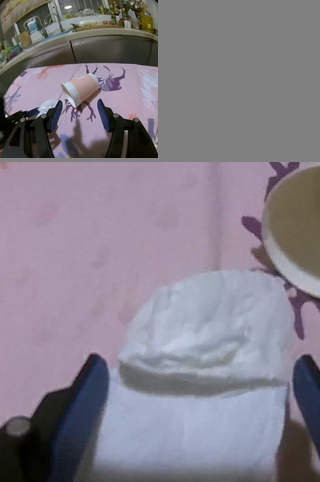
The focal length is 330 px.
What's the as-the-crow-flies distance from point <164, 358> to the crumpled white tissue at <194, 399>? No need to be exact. 2 centimeters
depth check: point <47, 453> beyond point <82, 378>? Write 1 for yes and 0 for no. 0
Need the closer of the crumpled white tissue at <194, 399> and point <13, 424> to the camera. point <13, 424>
